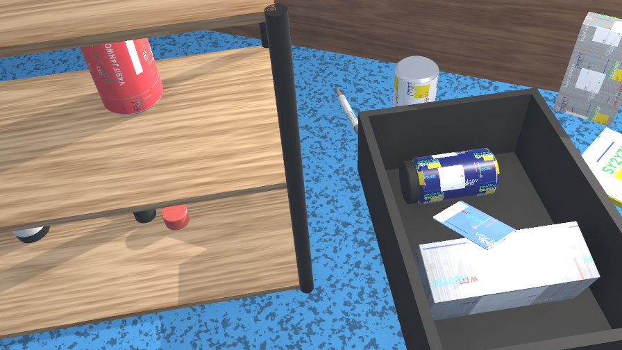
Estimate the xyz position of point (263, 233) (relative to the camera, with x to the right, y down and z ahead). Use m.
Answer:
(-0.067, 0.083, 0.797)

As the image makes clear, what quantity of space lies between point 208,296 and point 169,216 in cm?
13.8

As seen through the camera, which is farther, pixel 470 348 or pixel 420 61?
pixel 420 61

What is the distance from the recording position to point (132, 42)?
2.012 feet

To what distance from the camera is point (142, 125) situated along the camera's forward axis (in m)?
0.662

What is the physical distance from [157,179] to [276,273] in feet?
0.749

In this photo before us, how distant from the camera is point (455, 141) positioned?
2.787 ft

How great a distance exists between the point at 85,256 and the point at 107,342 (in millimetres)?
138

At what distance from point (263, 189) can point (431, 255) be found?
0.218m

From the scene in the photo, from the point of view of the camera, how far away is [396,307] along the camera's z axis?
28.09 inches

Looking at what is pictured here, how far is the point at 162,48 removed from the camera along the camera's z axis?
1.135m

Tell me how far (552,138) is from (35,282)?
72.4 centimetres

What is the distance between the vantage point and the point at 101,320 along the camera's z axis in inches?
28.49

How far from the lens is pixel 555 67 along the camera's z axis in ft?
4.007

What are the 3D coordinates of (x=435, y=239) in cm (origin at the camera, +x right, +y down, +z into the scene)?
(17.3, 8.9, 78.2)

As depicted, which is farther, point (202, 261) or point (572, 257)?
point (202, 261)

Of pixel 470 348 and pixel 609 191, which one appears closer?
pixel 470 348

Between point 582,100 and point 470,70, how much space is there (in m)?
0.416

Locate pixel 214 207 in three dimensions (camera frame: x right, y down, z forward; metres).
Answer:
(-0.142, 0.048, 0.834)

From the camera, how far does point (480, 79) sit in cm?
101.6

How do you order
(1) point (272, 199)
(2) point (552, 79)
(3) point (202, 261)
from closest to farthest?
(3) point (202, 261)
(1) point (272, 199)
(2) point (552, 79)

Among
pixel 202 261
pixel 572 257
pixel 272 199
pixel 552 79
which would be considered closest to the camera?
pixel 572 257

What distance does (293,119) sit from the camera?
0.516 meters
